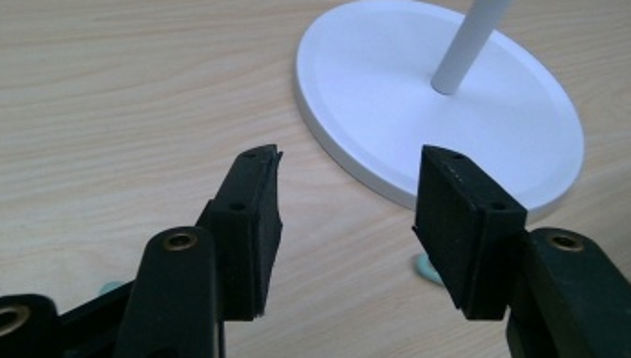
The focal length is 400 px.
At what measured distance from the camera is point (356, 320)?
0.601ft

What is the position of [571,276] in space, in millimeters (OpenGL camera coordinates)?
(42, -16, -64)

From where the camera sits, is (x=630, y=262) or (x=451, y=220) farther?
(x=630, y=262)

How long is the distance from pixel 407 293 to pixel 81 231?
0.518 ft

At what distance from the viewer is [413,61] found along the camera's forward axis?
29.0cm

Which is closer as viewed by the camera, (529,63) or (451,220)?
(451,220)

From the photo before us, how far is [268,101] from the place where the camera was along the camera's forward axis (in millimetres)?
254

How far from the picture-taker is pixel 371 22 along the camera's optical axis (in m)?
0.307

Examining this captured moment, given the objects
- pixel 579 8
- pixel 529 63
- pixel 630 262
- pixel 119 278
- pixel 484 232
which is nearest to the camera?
pixel 484 232

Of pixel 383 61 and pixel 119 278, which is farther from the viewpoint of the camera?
pixel 383 61

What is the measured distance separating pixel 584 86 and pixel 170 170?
1.118ft

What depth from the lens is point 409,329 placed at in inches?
7.28

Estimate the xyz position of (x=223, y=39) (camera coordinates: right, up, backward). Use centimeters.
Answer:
(-6.5, 9.9, -28.1)

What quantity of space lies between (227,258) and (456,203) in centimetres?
5.1

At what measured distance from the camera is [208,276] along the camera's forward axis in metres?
0.064

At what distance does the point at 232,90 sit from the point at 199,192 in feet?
0.259

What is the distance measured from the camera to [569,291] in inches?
2.38

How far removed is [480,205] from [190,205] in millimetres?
156

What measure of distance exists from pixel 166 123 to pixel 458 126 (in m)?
0.181

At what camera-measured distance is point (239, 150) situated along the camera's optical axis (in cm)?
22.7

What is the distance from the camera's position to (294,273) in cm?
19.1

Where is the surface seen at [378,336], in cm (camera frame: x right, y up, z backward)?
(2.9, -7.2, -18.1)

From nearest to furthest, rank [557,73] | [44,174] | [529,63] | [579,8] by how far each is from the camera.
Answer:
[44,174] < [529,63] < [557,73] < [579,8]
